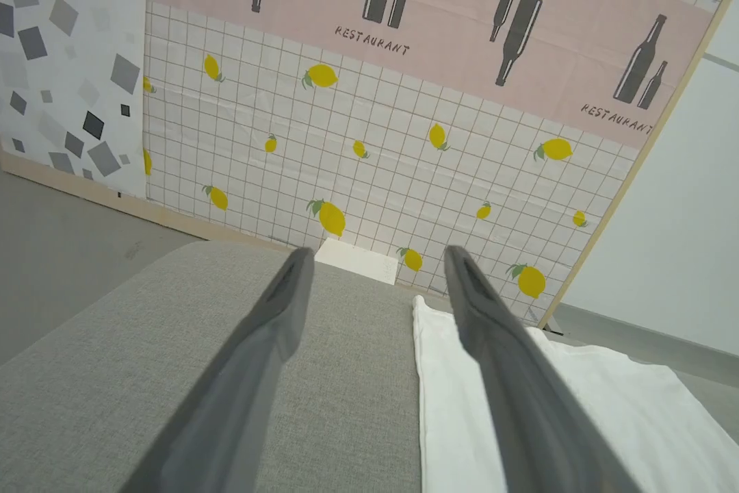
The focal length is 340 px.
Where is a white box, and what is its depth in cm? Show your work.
Position in the image: (356, 260)
Opposite edges: (319, 248), (396, 272)
Size in pixels = √((396 − 319)² + (272 − 248)²) = 81 px
Physical size ≈ 22.3 cm
Depth = focal length × physical size / size in pixels = 340 × 22.3 / 81 = 93.6 cm
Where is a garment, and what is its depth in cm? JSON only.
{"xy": [590, 384], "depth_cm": 36.2}
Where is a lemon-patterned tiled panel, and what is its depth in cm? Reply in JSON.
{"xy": [376, 150], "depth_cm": 87.4}
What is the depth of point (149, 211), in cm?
106.8
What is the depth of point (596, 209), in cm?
84.3
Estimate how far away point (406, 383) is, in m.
0.301
